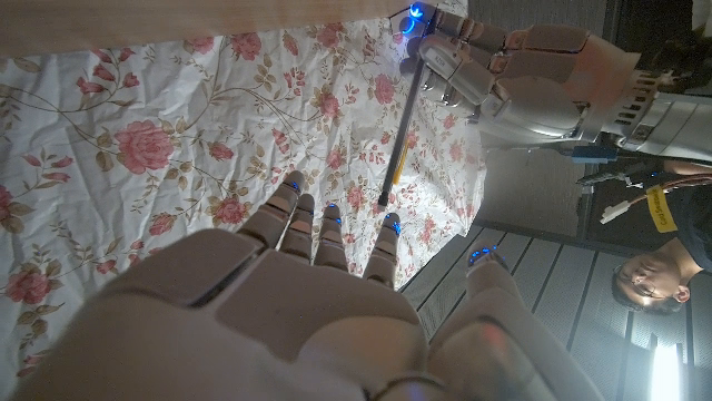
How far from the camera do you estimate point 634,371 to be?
3.409ft

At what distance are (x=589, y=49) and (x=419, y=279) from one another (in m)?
1.760

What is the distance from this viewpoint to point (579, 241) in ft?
5.615

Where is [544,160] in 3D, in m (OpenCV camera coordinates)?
(1.239, -0.300, 1.678)

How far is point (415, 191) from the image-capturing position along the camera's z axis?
2.843ft

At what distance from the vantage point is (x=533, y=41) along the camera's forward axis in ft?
0.710

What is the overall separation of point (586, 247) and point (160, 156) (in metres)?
2.243

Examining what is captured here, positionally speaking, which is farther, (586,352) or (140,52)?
(586,352)

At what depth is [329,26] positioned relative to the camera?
2.033 ft

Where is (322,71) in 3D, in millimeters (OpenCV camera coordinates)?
(-93, -309, 606)

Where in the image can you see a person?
[652,277]

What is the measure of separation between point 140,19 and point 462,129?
0.999 meters

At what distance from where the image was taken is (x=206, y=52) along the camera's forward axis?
467mm

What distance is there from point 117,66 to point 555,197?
7.182ft

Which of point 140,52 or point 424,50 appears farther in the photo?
point 140,52

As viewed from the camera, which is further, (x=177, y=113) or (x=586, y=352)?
(x=586, y=352)

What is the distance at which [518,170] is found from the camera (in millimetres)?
1823

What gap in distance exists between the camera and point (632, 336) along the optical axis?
3.770ft
